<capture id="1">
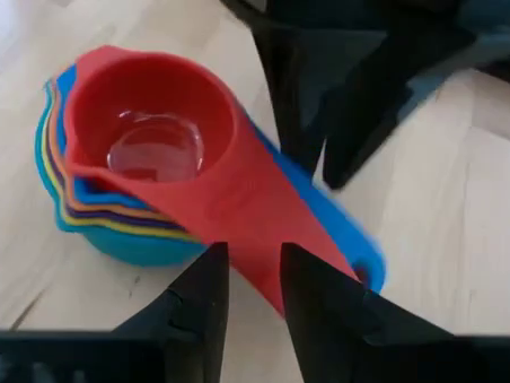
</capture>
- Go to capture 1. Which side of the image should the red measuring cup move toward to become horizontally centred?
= right
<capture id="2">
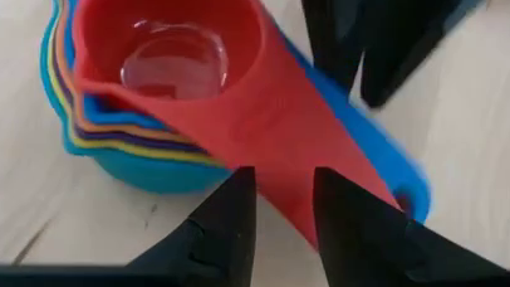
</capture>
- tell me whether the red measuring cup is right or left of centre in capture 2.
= left
